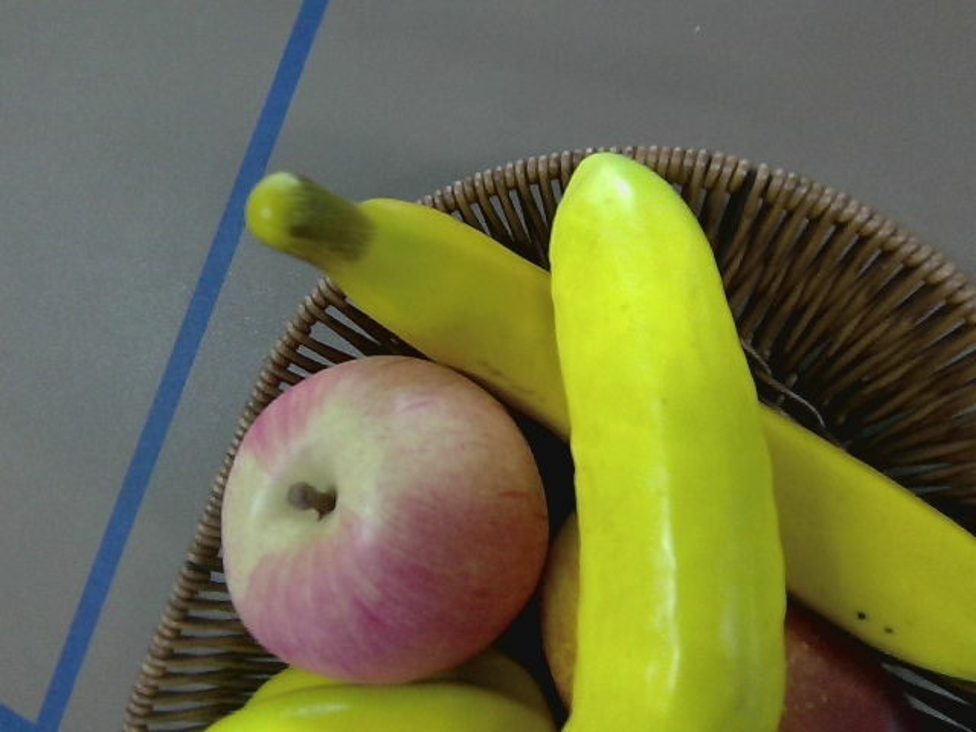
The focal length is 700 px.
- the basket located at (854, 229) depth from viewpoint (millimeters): 176
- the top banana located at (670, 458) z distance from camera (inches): 5.3
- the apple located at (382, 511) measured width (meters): 0.083
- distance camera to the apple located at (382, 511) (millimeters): 156
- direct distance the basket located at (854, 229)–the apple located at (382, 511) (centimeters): 13.5
